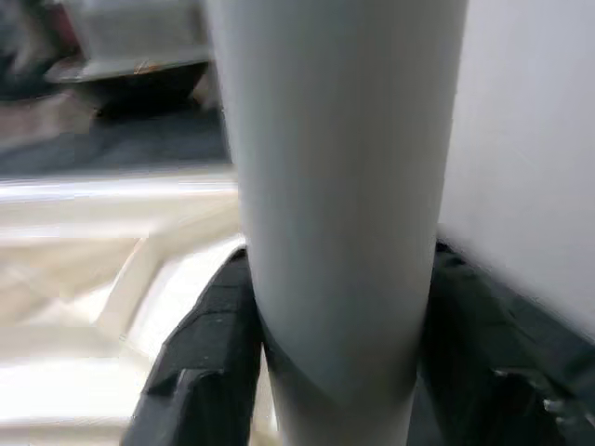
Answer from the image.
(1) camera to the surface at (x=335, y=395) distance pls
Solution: 6.9 centimeters
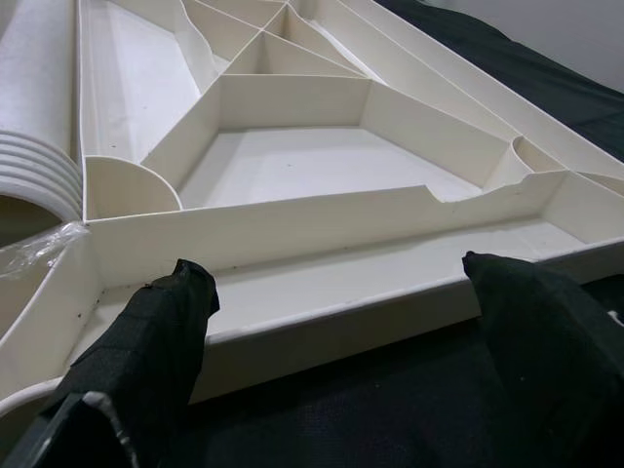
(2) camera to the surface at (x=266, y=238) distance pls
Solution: 16.1 centimeters
